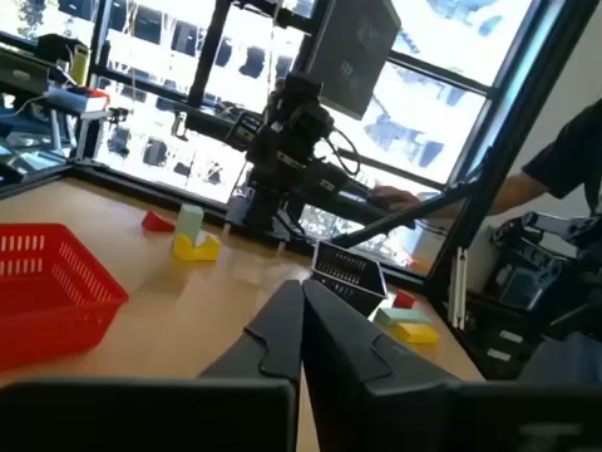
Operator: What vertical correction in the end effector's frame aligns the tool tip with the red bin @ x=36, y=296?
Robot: 5.7 in down
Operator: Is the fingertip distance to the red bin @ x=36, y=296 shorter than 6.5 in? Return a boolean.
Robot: false
